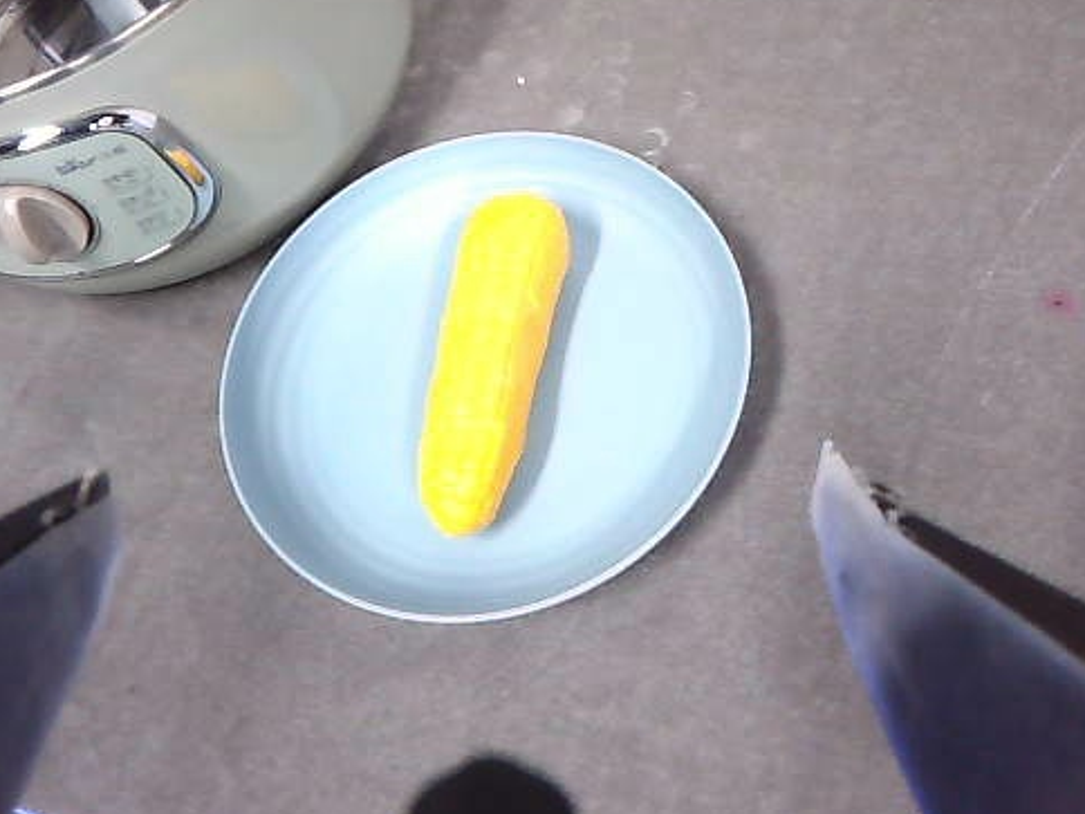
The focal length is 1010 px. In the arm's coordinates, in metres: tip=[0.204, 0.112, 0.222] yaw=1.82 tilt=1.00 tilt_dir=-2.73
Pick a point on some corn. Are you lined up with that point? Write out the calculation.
Corn: at (496, 362)
Where the gripper would land if it went straight down: (637, 787)
Offset right in the image ~ -0.034 m
Offset up in the image ~ 0.127 m
Image right, in the arm's axes = (cos(yaw), sin(yaw)) = (cos(1.82), sin(1.82)) = (-0.247, 0.969)
Image up, in the arm's axes = (-sin(yaw), cos(yaw)) = (-0.969, -0.247)
Move = offset right * image right + offset up * image up = -0.034 * (-0.247, 0.969) + 0.127 * (-0.969, -0.247) = (-0.115, -0.064) m
New position = tip + move = (0.204, 0.112) + (-0.115, -0.064) = (0.089, 0.048) m
Distance to move = sqrt((-0.115)**2 + (-0.064)**2) = 0.132 m
Lined up (within 0.02 m)? 0.132 >= 0.02, so no
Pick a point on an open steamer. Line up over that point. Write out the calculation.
Open steamer: at (265, 59)
Where the gripper would land if it went straight down: (637, 787)
Offset right in the image ~ -0.106 m
Offset up in the image ~ 0.231 m
Image right, in the arm's axes = (cos(yaw), sin(yaw)) = (cos(1.82), sin(1.82)) = (-0.247, 0.969)
Image up, in the arm's axes = (-sin(yaw), cos(yaw)) = (-0.969, -0.247)
Move = offset right * image right + offset up * image up = -0.106 * (-0.247, 0.969) + 0.231 * (-0.969, -0.247) = (-0.198, -0.160) m
New position = tip + move = (0.204, 0.112) + (-0.198, -0.160) = (0.006, -0.048) m
Distance to move = sqrt((-0.198)**2 + (-0.160)**2) = 0.255 m
Lined up before moving (within 0.02 m)? 0.255 >= 0.02, so no
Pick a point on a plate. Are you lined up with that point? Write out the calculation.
Plate: at (648, 252)
Where the gripper would land if it went straight down: (637, 787)
Offset right in the image ~ 0.022 m
Offset up in the image ~ 0.183 m
Image right, in the arm's axes = (cos(yaw), sin(yaw)) = (cos(1.82), sin(1.82)) = (-0.247, 0.969)
Image up, in the arm's axes = (-sin(yaw), cos(yaw)) = (-0.969, -0.247)
Move = offset right * image right + offset up * image up = 0.022 * (-0.247, 0.969) + 0.183 * (-0.969, -0.247) = (-0.183, -0.024) m
New position = tip + move = (0.204, 0.112) + (-0.183, -0.024) = (0.021, 0.088) m
Distance to move = sqrt((-0.183)**2 + (-0.024)**2) = 0.185 m
Lined up (within 0.02 m)? 0.185 >= 0.02, so no
